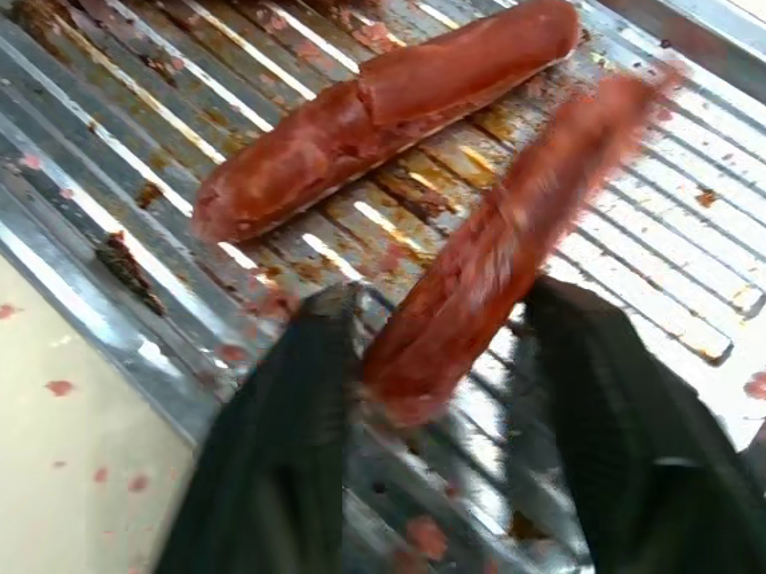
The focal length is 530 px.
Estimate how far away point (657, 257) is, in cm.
11.7
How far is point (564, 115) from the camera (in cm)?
11.0
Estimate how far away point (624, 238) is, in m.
0.118
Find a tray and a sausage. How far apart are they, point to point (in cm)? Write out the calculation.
Tray: at (719, 238), depth ≈ 11.8 cm
Sausage: at (408, 92), depth ≈ 10.7 cm
Gap across the image ≈ 7.6 cm
Depth gap = 11.8 - 10.7 = 1.1 cm
Total distance = sqrt(gap across the image^2 + depth gap^2) = sqrt(7.6^2 + 1.1^2) = 7.7 cm
